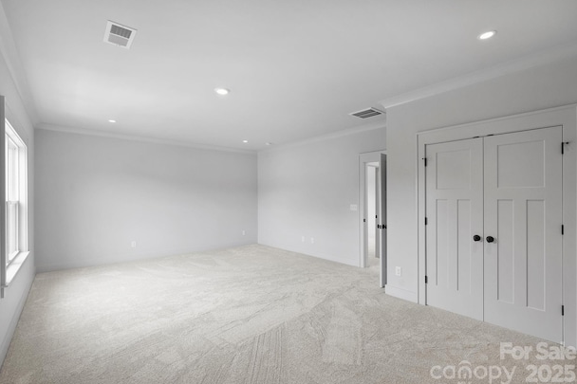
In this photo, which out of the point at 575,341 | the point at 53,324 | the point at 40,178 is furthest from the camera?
the point at 40,178

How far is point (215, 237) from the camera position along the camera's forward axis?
718 cm

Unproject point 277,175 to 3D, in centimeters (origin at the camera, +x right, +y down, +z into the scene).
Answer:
(-28, -41, 734)

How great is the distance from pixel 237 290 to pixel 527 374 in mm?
3229

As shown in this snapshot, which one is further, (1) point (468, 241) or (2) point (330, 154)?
(2) point (330, 154)

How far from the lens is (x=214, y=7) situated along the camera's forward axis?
198cm

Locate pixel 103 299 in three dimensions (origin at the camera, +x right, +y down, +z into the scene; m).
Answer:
(-2.45, 1.43, 3.75)

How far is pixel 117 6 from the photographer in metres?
1.98

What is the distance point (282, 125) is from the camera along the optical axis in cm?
520

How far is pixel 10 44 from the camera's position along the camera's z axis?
2433 millimetres

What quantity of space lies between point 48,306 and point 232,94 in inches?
137

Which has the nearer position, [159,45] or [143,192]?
[159,45]

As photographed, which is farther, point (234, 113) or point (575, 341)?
point (234, 113)

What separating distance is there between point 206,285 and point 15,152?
3.11 meters

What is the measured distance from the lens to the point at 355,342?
8.47 ft

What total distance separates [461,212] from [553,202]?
0.79 metres

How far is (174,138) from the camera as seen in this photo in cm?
628

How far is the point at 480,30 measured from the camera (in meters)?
2.23

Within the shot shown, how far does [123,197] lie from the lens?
587 centimetres

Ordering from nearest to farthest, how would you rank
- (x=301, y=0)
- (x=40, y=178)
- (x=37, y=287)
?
1. (x=301, y=0)
2. (x=37, y=287)
3. (x=40, y=178)

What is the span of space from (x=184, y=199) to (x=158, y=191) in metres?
0.60

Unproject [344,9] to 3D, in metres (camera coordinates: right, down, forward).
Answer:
(0.40, -1.29, 1.99)

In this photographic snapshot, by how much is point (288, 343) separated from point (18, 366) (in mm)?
2178
